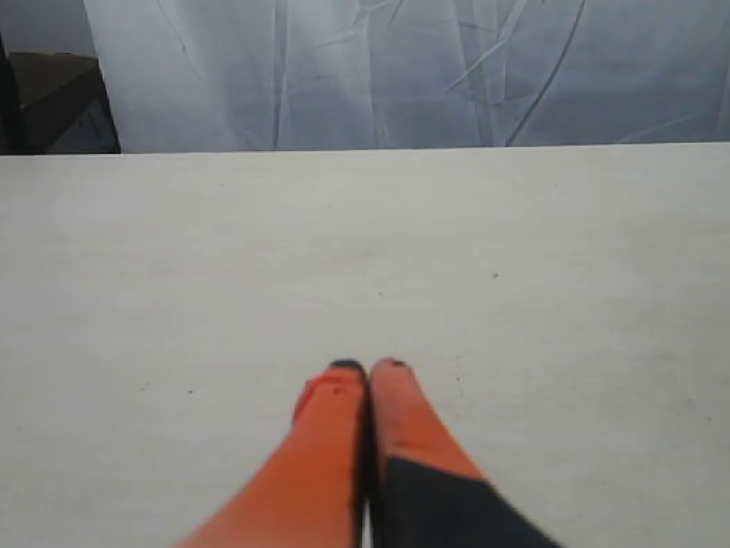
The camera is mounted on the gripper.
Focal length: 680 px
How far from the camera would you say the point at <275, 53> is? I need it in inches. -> Around 30.3 in.
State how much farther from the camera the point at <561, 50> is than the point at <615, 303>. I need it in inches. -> Around 11.7 in.
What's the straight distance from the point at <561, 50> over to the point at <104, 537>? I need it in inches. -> Around 26.2 in.
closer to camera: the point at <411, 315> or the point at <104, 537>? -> The point at <104, 537>.
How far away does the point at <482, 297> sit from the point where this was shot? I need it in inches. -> Around 18.6 in.
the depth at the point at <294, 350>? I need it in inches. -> Around 17.0 in.
